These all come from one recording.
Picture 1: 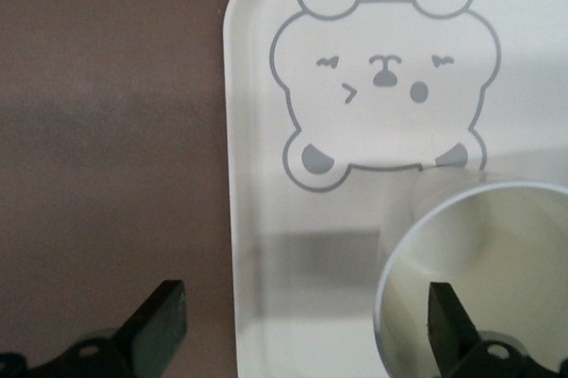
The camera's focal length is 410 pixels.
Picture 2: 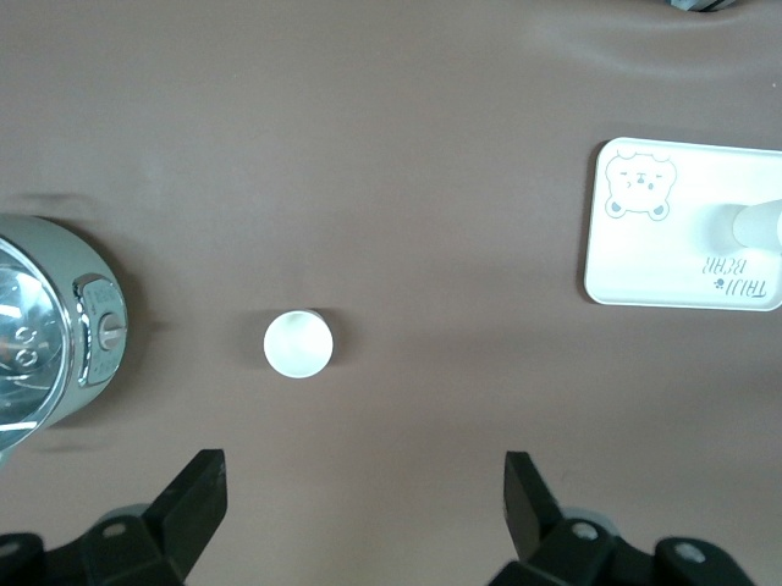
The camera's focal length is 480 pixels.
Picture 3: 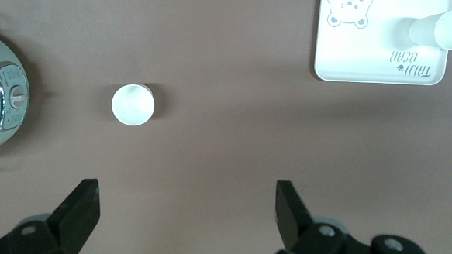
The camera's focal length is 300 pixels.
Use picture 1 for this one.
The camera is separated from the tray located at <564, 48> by 18.3 cm.
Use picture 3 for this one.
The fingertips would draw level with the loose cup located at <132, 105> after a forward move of 38.9 cm.
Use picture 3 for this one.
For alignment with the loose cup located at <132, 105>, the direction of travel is left.
